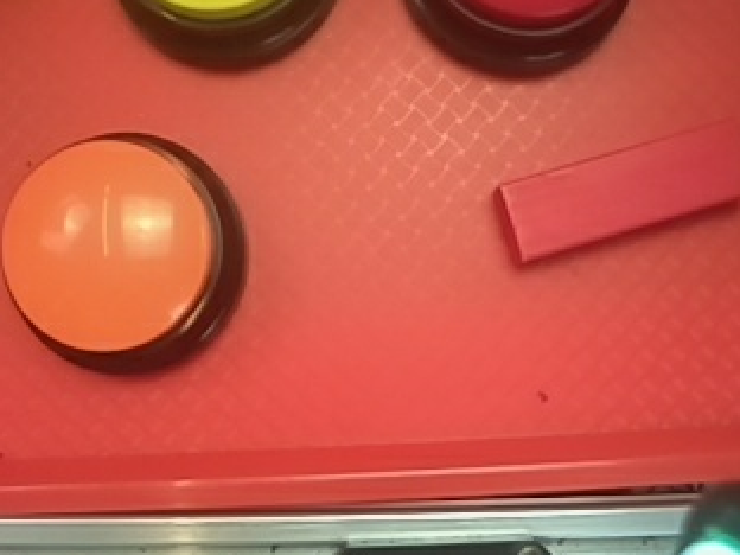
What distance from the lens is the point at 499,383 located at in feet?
0.963

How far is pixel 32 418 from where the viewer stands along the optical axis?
0.951ft

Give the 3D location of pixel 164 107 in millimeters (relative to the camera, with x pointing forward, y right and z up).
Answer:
(303, -79, 65)

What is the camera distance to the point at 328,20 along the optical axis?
30.7 centimetres

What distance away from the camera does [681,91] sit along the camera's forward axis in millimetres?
306

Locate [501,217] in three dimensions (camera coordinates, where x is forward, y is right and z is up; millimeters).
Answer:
(297, 49, 23)

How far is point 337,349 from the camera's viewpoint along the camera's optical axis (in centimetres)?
29.4

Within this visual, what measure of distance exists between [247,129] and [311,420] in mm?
113

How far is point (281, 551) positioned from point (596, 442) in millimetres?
124

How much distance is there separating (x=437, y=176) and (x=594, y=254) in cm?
6.7

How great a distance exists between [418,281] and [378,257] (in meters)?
0.018

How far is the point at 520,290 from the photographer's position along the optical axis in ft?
0.975

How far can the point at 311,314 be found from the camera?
29.5cm

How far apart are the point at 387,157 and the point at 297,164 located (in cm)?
3.4

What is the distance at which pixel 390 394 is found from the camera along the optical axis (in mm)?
292

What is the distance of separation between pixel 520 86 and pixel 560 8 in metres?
0.035

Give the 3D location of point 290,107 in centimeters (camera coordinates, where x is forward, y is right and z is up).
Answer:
(30.4, -3.0, 6.5)

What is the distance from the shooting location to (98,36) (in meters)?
0.306
